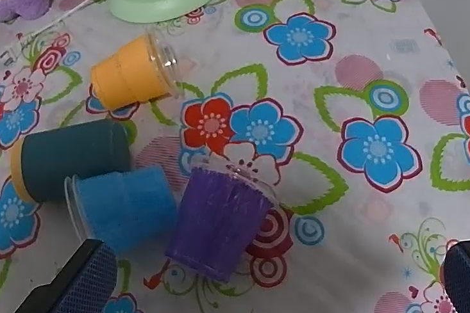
Prompt: If this photo were flipped left to right, would the blue cup seen at [122, 205] appear to the right or left of the purple cup seen at [222, 221]?
Response: right

Prompt: To tow the orange cup seen at [136, 75] closer to the centre of the photo, which side of it should the rope be tied to, right or left?
Response: right

Prompt: From the camera's view, the blue cup seen at [122, 205] is on which side of the purple cup seen at [222, 221]: right or left?
Response: left

